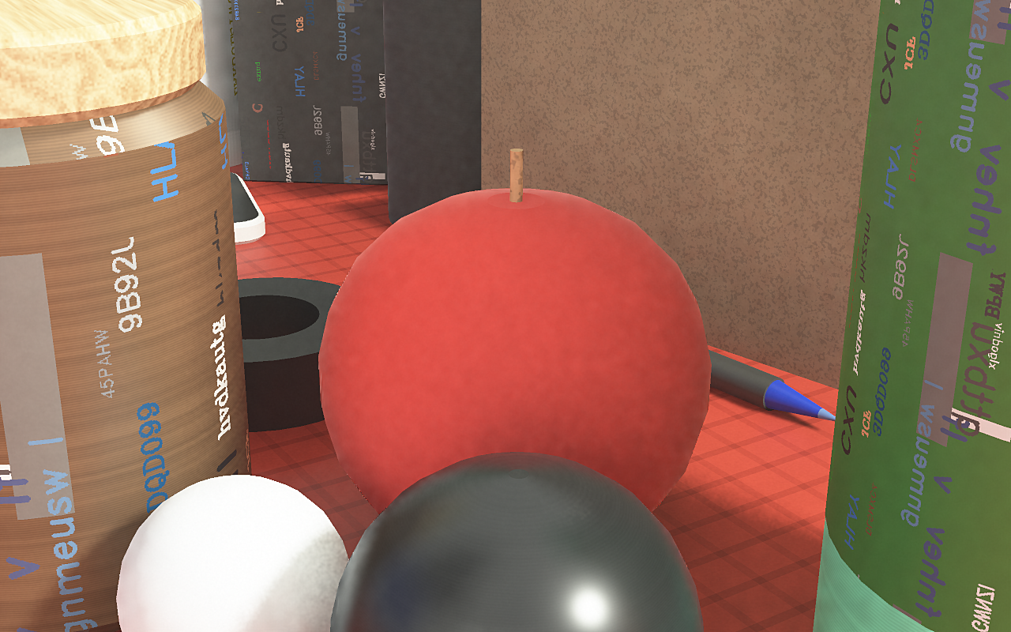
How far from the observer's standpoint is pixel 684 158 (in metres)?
0.373

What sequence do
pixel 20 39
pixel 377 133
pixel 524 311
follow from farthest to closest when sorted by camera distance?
pixel 377 133
pixel 524 311
pixel 20 39

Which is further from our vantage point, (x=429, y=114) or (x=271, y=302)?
(x=429, y=114)

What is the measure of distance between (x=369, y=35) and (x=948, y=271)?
0.377 m

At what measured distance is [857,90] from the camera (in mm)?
329

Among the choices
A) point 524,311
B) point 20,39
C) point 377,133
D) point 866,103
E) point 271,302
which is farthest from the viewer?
point 377,133

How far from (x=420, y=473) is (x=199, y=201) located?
0.063 metres

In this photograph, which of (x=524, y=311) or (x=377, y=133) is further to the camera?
(x=377, y=133)

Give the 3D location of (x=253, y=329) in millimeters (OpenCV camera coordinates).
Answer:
(-70, 4, 370)

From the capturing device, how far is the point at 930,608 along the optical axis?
18.5 centimetres

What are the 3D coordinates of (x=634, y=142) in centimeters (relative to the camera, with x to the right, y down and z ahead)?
(3.7, -5.0, 38.5)

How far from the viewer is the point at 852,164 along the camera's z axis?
1.102ft

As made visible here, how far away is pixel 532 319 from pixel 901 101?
8.3 centimetres

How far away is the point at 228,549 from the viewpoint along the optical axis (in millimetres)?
212

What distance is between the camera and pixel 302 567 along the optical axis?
21.6cm

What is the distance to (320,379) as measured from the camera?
26.9cm

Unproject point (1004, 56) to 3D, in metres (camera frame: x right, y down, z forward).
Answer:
(0.059, -0.031, 0.157)

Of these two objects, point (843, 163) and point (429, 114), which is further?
point (429, 114)

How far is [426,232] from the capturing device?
25.4 centimetres

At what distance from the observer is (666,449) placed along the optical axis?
25.0 centimetres

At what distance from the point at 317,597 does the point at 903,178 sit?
0.372ft

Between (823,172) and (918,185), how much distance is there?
173 mm
